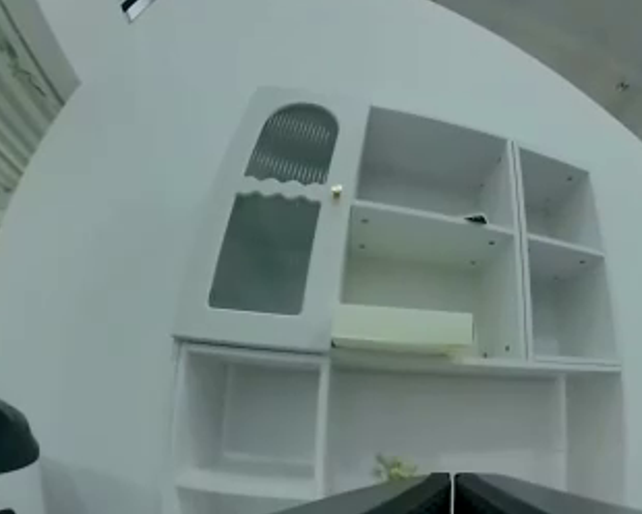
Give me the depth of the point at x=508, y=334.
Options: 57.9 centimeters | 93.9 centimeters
57.9 centimeters
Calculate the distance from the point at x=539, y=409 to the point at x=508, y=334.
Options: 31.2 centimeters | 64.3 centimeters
31.2 centimeters
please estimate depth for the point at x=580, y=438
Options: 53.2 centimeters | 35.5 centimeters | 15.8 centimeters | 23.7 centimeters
53.2 centimeters
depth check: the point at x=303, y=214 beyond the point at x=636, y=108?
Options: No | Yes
No
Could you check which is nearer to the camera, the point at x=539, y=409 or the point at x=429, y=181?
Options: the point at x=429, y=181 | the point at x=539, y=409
the point at x=539, y=409
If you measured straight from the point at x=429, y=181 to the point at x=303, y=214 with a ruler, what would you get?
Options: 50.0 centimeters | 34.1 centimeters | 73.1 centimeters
50.0 centimeters
